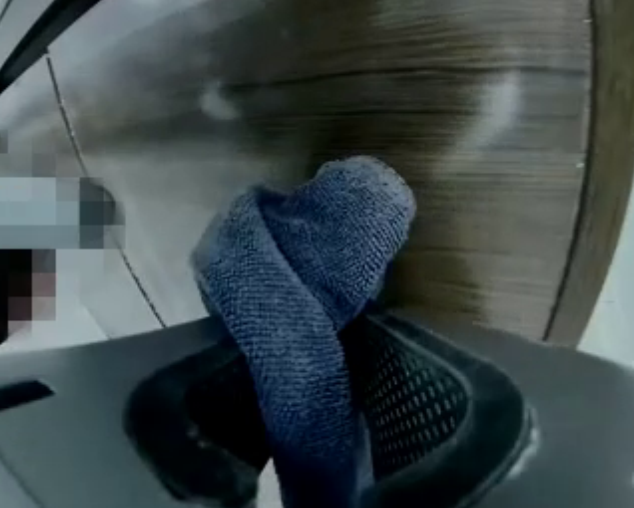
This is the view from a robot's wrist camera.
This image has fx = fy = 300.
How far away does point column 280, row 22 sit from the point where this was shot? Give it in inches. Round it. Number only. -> 4
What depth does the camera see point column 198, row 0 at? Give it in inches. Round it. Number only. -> 4
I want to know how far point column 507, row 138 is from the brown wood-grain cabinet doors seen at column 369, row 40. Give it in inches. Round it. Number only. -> 2
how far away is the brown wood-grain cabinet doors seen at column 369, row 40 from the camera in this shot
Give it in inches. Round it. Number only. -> 3
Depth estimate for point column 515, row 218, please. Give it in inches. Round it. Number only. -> 4
